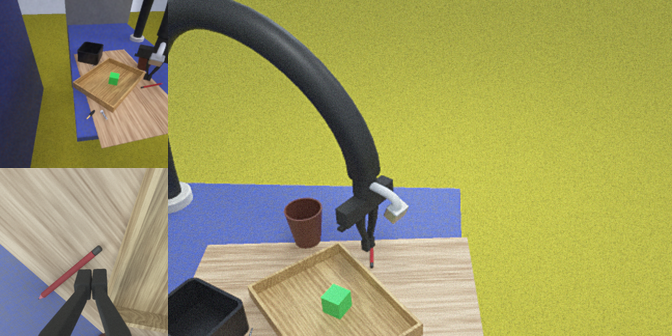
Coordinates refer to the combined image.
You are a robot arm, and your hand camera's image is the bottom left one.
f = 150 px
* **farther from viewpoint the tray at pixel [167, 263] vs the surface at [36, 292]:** the surface at [36, 292]
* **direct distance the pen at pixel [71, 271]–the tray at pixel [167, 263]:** 10.5 cm
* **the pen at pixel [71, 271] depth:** 16.4 cm
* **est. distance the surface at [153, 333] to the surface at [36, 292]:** 16.7 cm
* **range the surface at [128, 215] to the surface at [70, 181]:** 6.1 cm
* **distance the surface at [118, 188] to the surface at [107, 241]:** 5.2 cm
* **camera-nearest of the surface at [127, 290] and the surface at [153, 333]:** the surface at [127, 290]
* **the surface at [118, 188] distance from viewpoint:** 13.3 cm
